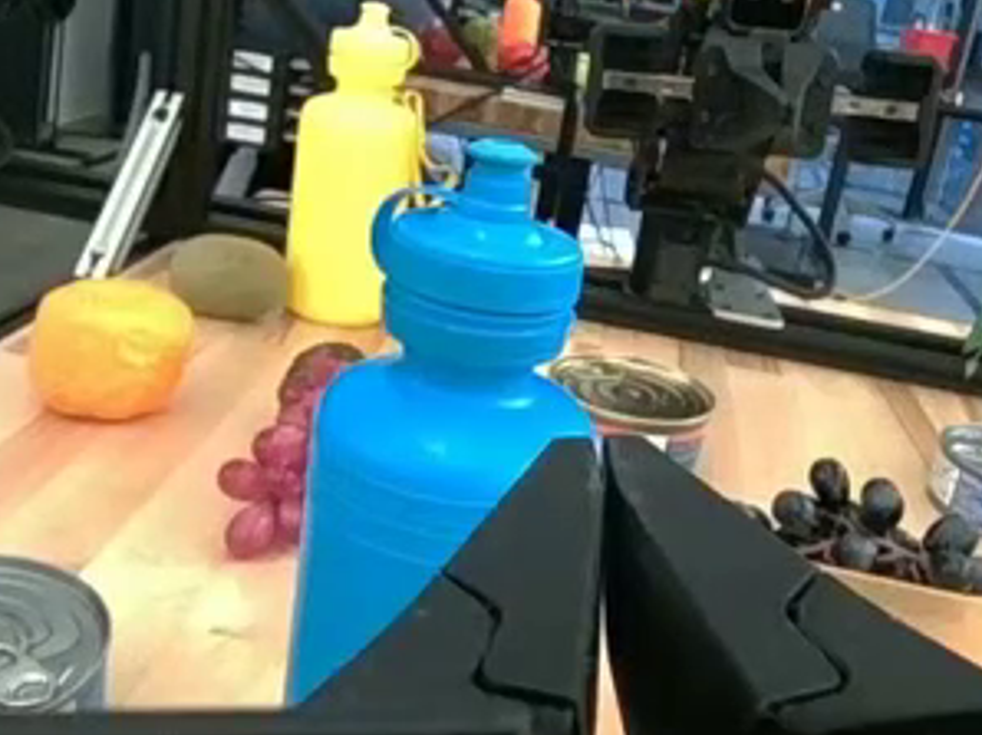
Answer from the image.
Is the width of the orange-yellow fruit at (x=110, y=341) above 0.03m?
Yes.

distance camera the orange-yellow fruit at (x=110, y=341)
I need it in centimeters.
49.0

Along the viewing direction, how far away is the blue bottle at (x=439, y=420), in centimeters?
22.9

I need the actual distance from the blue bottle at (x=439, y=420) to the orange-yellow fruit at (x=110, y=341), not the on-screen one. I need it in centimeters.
31.1

